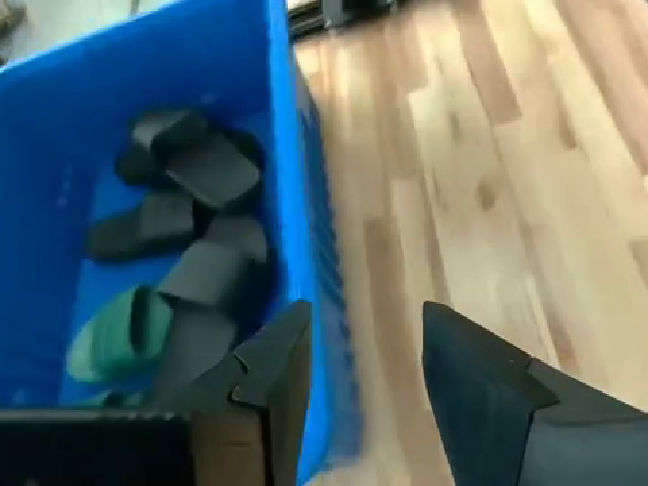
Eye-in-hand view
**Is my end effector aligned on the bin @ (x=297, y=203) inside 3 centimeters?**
Nope

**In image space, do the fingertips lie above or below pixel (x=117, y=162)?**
Below

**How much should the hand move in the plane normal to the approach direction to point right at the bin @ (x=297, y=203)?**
Left: 4 centimeters; down: 3 centimeters

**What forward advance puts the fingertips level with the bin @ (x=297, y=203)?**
25 centimeters

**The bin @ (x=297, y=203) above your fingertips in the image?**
Yep

